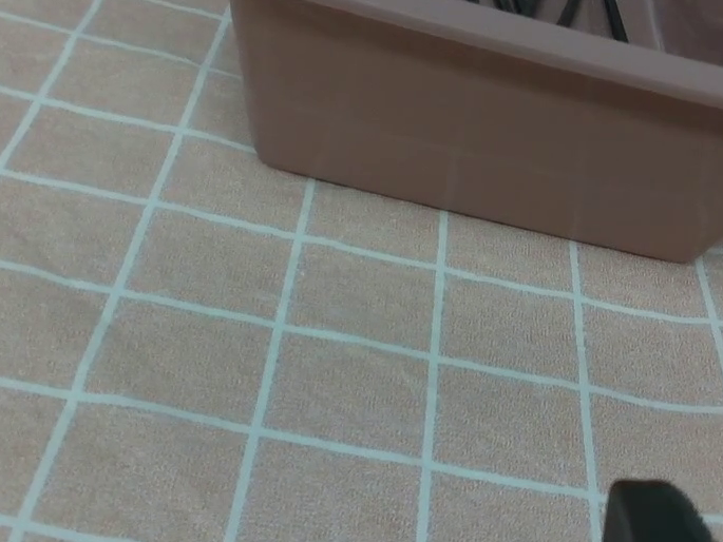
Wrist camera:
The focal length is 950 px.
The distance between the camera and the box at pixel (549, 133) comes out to 32.8 cm.
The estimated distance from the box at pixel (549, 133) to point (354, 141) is 7.1 cm.
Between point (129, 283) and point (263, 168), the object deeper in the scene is point (263, 168).
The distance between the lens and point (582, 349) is 35.5 cm.
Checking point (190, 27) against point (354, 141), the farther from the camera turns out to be point (190, 27).
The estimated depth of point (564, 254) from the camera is 38.7 cm.
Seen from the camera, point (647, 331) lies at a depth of 36.9 cm.
